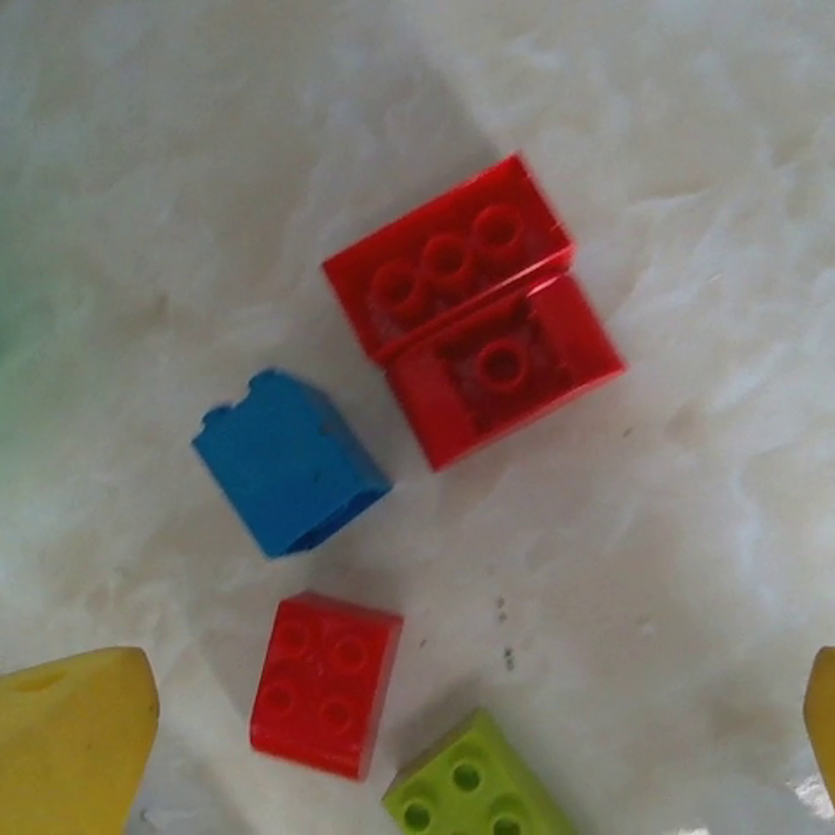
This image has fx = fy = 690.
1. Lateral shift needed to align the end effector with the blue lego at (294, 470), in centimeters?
It comes to 4.7 centimeters to the left.
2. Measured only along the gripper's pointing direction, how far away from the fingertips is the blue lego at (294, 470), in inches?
About 3.3 inches.
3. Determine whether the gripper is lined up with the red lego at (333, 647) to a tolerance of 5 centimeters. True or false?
false
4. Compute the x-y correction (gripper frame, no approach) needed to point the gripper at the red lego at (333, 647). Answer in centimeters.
In the gripper frame, pointing the fingers straight at the red lego at (333, 647) calls for a shift of 3.8 centimeters to the left and 5.8 centimeters down.
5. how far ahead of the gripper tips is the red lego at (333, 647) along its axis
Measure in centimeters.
Close to 6.7 centimeters.
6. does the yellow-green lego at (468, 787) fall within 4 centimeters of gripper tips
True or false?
false
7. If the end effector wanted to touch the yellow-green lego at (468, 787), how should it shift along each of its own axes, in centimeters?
It's 0.3 centimeters to the left, 8.6 centimeters down and 4.7 centimeters forward in the gripper's frame.
